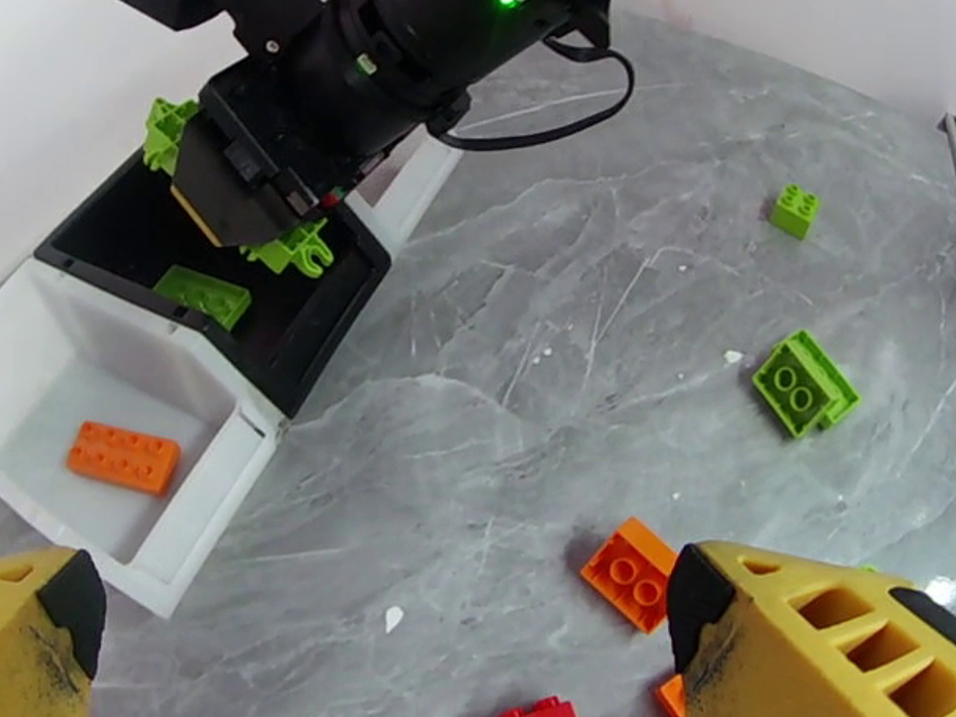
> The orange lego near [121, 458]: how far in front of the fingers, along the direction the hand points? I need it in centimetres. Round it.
Roughly 19 centimetres ahead of the tips.
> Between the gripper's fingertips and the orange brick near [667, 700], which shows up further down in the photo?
The orange brick near [667, 700] is further down in the photo.
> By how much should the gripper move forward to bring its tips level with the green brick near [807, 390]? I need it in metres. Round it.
0.18 metres in the pointing direction.
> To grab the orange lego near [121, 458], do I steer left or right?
Looks like left.
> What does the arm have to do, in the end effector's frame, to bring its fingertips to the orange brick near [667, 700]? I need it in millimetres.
It's 122 millimetres right, 188 millimetres down and 50 millimetres forward.
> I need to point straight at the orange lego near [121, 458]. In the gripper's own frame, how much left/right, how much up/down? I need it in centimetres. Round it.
The alignment correction needed for the orange lego near [121, 458] in the end effector's frame is 15 centimetres left and 16 centimetres down.
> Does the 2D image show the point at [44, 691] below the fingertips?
Yes.
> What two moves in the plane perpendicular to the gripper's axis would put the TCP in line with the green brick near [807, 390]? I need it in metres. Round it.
To center the green brick near [807, 390] on the tool axis, the gripper moves 0.23 metres right and 0.12 metres down.
